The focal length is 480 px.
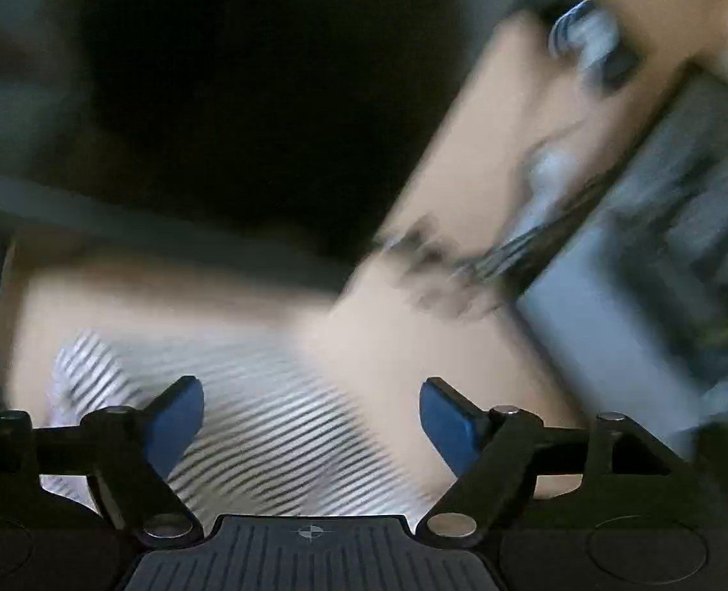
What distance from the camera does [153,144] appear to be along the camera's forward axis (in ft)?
0.567

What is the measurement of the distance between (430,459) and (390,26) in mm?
290

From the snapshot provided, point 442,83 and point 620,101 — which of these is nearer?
point 442,83

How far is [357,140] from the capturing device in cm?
21.0

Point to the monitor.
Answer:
(211, 57)

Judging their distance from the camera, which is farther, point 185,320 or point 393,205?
point 185,320

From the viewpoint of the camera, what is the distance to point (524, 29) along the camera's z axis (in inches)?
16.48

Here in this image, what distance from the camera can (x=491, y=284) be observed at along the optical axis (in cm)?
64.0

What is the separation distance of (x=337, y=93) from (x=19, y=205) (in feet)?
0.477

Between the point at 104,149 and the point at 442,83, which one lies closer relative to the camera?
the point at 104,149

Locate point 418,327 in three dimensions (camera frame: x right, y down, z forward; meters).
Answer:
(0.053, 0.031, 0.464)

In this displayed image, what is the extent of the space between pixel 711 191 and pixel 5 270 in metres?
0.594

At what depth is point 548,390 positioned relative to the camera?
20.63 inches

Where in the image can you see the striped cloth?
(256,405)

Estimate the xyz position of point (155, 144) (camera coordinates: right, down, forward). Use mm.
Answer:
(-83, -61, 173)

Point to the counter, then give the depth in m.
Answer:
(192,302), 0.317 m

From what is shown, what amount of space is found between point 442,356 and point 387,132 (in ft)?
0.917

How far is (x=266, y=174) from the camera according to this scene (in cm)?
20.3

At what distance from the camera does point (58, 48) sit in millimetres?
131

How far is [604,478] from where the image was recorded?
7.0 cm
